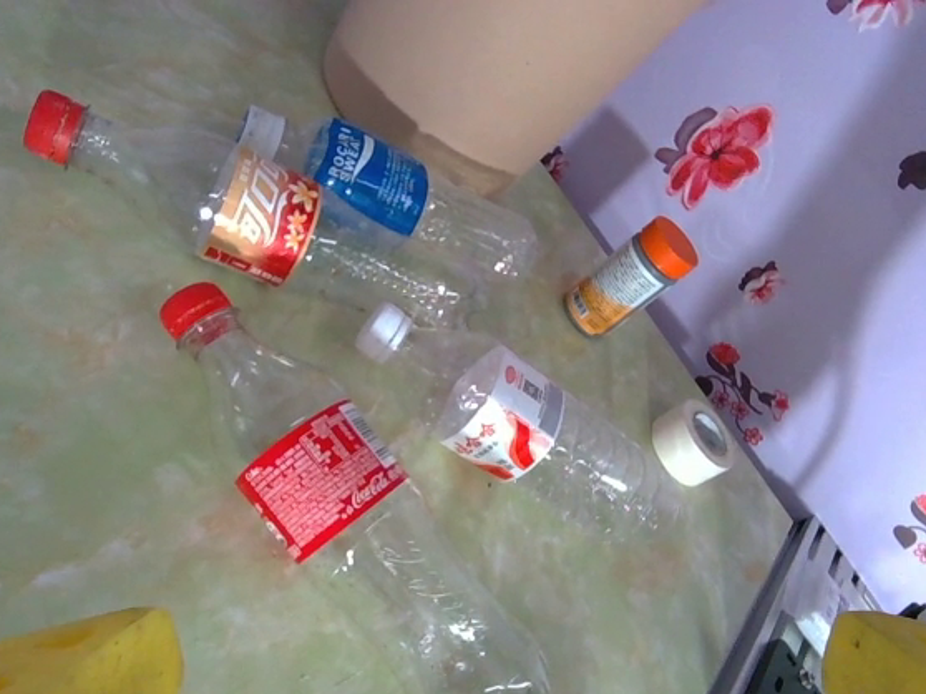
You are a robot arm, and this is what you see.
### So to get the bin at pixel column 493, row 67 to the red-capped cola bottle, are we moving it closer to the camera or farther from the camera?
closer

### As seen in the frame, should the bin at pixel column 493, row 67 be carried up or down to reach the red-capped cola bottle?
down

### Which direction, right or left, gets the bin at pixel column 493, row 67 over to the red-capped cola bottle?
left

